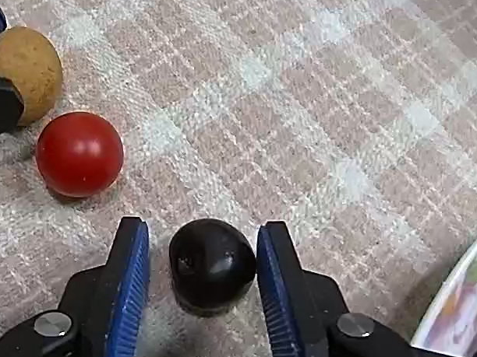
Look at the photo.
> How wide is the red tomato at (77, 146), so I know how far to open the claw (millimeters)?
25 mm
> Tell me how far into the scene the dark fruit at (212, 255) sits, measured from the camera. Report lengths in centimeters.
11.4 cm
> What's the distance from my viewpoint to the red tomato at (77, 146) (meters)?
0.126 m
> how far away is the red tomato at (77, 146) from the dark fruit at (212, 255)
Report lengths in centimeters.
4.6 cm
